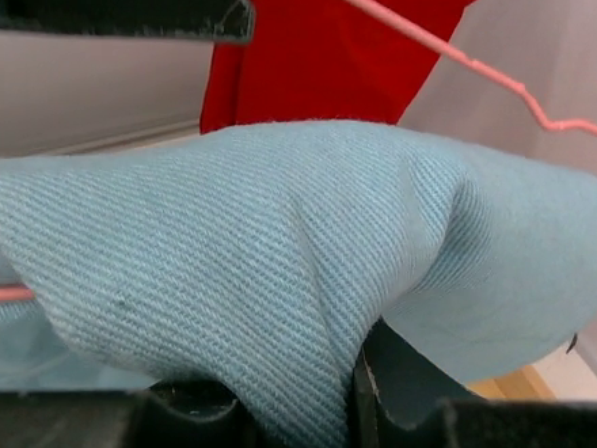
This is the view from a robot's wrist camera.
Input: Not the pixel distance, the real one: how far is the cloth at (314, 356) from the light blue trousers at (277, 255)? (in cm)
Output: roughly 1.6 centimeters
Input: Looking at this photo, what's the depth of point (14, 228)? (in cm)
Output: roughly 7.9 centimeters
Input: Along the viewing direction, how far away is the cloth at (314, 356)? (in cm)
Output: roughly 7.9 centimeters
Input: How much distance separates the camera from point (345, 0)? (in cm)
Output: roughly 38.9 centimeters
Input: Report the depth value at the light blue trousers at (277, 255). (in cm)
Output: roughly 8.2 centimeters
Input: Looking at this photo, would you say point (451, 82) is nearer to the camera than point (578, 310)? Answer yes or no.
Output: no
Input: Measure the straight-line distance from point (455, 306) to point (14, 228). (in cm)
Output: roughly 10.2 centimeters
